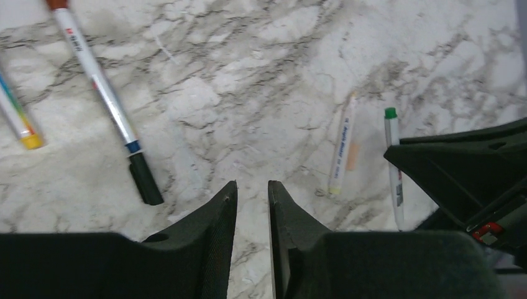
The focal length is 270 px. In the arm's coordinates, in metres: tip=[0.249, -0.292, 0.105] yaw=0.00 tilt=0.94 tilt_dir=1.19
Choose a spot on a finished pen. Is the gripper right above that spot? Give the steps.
Finished pen: pixel (17, 118)
Going straight down, the gripper lands at: (206, 171)
Gap right in the image ≈ -0.121 m
Gap up in the image ≈ 0.039 m
Image right, in the arm's axes = (cos(yaw), sin(yaw)) = (cos(0.00), sin(0.00)) = (1.000, 0.000)
Image up, in the arm's axes = (-sin(yaw), cos(yaw)) = (0.000, 1.000)
Move = gap right × image right + gap up × image up = -0.121 × (1.000, 0.000) + 0.039 × (0.000, 1.000) = (-0.121, 0.039) m
New position = tip + move = (0.249, -0.292) + (-0.121, 0.039) = (0.128, -0.253) m
Length of the move = √((-0.121)² + 0.039²) = 0.127 m
Lined up (within 0.02 m)? 0.127 ≥ 0.02, so no
